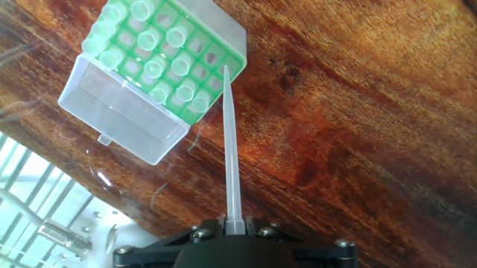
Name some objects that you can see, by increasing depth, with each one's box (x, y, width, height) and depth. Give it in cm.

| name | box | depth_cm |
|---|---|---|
| green pipette tip box | [59, 0, 188, 165] | 28.5 |
| metal cylindrical connector | [38, 220, 54, 38] | 55.4 |

